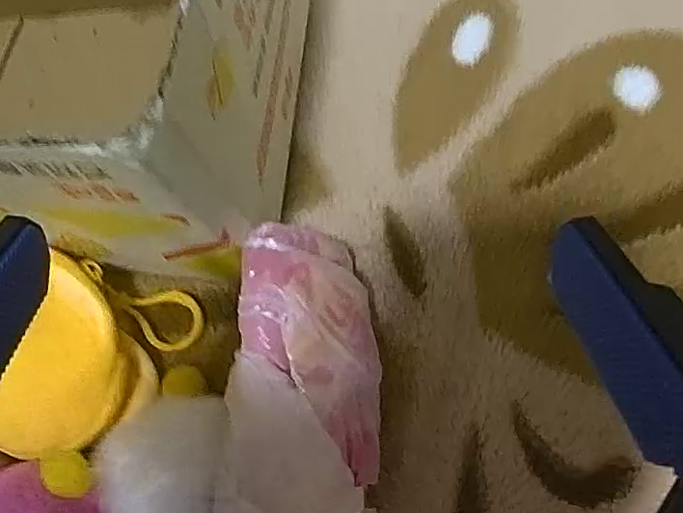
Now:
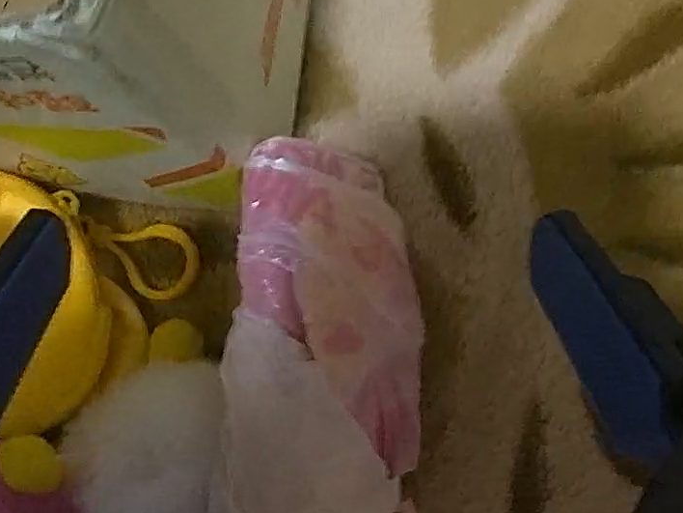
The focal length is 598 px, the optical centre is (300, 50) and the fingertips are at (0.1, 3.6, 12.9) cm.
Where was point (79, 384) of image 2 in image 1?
[104, 413]
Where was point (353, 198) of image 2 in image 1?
[328, 270]
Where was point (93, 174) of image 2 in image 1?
[117, 248]
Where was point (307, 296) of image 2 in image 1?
[292, 341]
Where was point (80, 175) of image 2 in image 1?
[107, 248]
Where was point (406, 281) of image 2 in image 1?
[369, 335]
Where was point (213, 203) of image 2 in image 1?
[215, 274]
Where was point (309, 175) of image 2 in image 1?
[293, 252]
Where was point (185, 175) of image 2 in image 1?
[195, 250]
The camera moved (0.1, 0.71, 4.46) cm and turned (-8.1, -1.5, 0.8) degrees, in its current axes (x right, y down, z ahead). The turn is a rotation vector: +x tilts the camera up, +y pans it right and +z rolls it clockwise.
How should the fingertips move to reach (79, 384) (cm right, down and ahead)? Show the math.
In image 1: (104, 413)
Lens distortion: too large to triangulate
Estimated depth ≈ 13.6 cm
Right of the camera ≈ -6.0 cm
Down from the camera ≈ 9.0 cm
From the fingertips = (right, down, depth) - fingertips = (-6.0, 9.0, 13.6) - (0.1, 3.6, 12.9) = (-6.1, 5.4, 0.7) cm
If I closed now, would that point be between the fingertips? no
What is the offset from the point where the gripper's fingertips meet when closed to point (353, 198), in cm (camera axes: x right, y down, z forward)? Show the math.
In image 1: (328, 270)
Lens distortion: too large to triangulate
Estimated depth ≈ 13.6 cm
Right of the camera = (x - centre x) × depth / focal length = (353 - 300) × 13.6 / 598 = 1.2 cm
Down from the camera = (y - centre y) × depth / focal length = (198 - 50) × 13.6 / 598 = 3.4 cm
From the fingertips = (right, down, depth) - fingertips = (1.2, 3.4, 13.6) - (0.1, 3.6, 12.9) = (1.1, -0.2, 0.7) cm
If I closed now, would that point be between the fingertips? maybe
